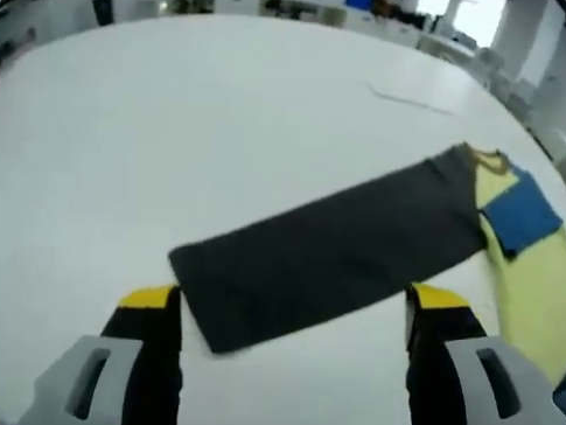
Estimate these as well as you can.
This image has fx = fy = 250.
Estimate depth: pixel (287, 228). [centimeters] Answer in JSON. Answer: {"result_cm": 20.7}
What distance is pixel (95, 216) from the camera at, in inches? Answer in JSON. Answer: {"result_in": 7.1}
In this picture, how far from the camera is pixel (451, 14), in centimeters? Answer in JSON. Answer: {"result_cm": 335.6}
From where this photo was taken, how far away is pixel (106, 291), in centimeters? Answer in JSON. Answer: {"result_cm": 14.8}
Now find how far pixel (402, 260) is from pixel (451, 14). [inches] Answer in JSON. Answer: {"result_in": 266.0}
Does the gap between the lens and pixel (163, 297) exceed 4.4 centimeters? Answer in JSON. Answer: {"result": true}
